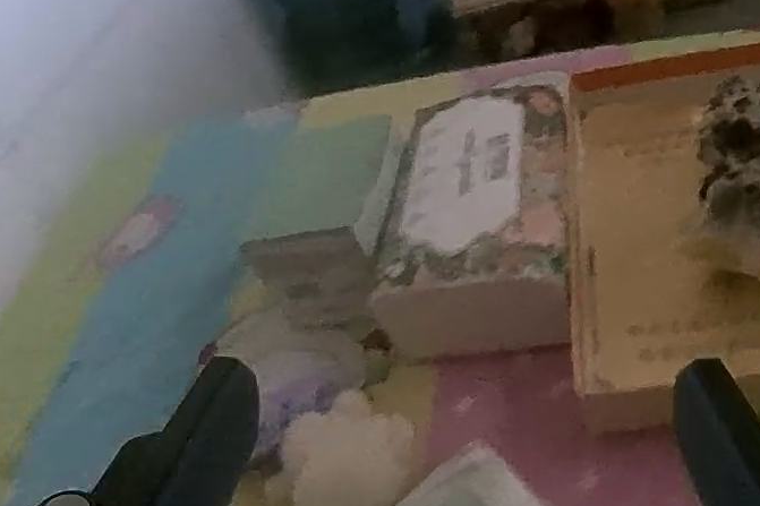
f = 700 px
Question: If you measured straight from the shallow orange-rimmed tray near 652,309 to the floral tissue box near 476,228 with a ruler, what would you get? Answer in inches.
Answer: 3.5in or so.

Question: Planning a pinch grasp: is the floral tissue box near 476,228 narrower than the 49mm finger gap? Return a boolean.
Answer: False

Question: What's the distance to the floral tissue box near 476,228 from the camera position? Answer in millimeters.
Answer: Maybe 298mm.

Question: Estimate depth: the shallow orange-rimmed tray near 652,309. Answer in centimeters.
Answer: It's 30.7cm away.

